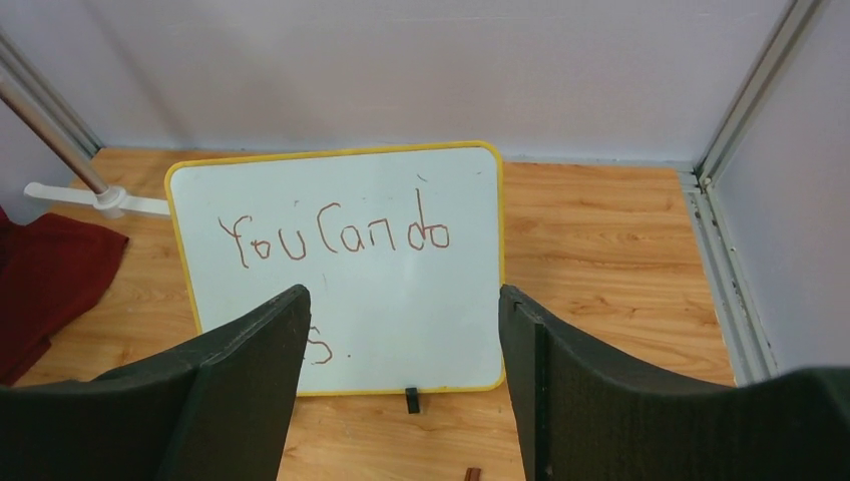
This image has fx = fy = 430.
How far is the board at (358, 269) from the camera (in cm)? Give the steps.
Physical span ≈ 34.4 cm
Opposite edges: (185, 274), (504, 265)
Apparent span = √((504 − 185)² + (274 − 265)²) = 319 px
Distance = focal length × physical span / apparent span = 430 × 34.4 / 319 = 46.4 cm
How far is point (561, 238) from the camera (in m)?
0.637
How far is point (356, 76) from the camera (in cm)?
69.6
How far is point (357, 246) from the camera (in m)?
0.450
